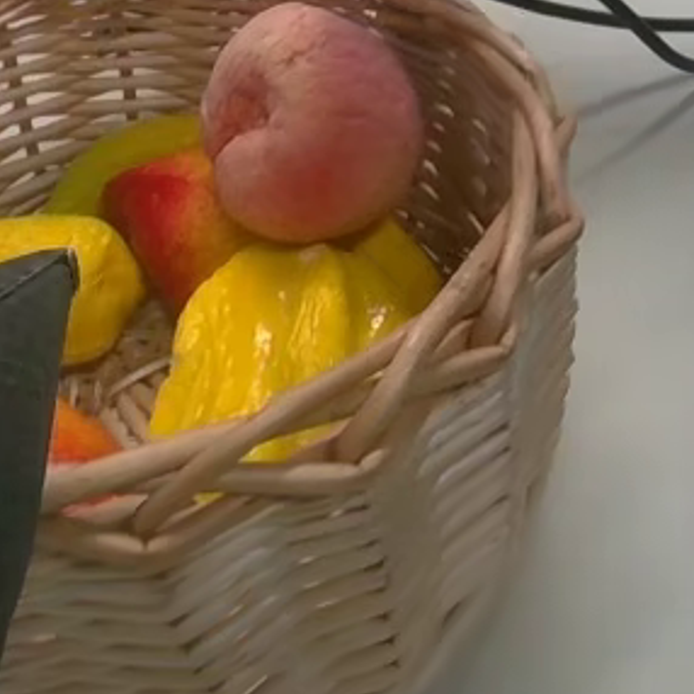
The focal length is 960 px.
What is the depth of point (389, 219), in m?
0.23
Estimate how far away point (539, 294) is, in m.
0.16
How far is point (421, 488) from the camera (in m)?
0.14
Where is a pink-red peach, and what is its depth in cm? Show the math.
Location: (309, 115)
Opposite edges: (311, 6), (311, 241)
Apparent span = 241 − 6 = 235 px
Real span ≈ 5.5 cm
Depth = focal length × real span / apparent span = 960 × 5.5 / 235 = 22.5 cm
